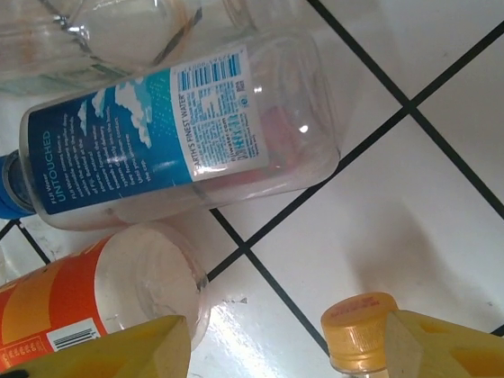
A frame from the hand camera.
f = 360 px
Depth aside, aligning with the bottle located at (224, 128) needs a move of 1.9 cm to the left and 4.2 cm up.
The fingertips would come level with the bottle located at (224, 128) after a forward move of 4.4 cm.
